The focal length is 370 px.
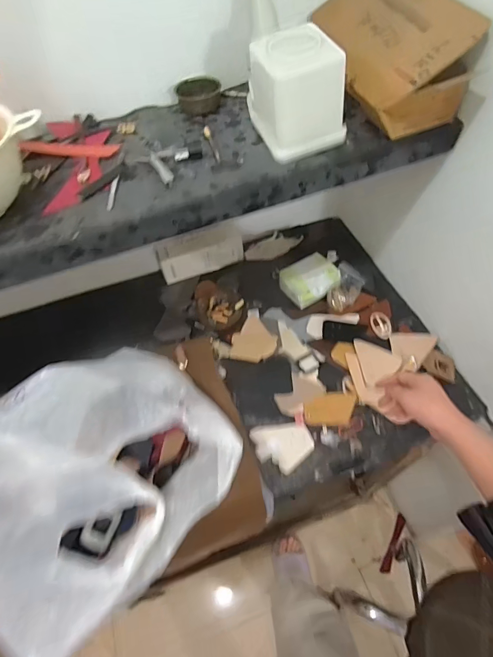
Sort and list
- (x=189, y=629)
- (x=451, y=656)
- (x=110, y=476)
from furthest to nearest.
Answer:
(x=189, y=629)
(x=451, y=656)
(x=110, y=476)

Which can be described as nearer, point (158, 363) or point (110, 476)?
point (110, 476)

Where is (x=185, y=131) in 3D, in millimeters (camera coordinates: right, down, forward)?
(-102, -328, 620)

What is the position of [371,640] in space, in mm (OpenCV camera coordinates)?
(389, 974, 1161)

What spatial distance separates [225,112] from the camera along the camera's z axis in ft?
2.107

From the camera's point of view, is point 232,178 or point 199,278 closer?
point 232,178

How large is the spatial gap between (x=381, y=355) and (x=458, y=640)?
0.537 metres

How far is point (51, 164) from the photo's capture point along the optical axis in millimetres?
579

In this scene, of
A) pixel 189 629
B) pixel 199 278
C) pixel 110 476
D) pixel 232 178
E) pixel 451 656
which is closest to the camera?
pixel 110 476

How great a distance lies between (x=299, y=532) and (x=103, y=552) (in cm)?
88.3

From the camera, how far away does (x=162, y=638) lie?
1179 mm

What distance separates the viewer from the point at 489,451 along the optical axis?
0.446m

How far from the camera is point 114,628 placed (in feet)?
3.880

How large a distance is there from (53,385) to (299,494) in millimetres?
968

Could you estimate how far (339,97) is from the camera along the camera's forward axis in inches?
20.16

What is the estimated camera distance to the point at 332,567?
122.8cm

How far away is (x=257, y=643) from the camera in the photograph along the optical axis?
1152 millimetres

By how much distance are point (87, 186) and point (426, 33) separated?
0.531 m

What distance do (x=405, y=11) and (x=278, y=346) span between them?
60.2cm

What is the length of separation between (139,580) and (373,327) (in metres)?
0.662

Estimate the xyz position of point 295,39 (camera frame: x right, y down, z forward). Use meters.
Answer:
(0.066, -0.384, 0.495)

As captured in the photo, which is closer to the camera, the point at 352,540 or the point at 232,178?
the point at 232,178

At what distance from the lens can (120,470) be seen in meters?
0.480
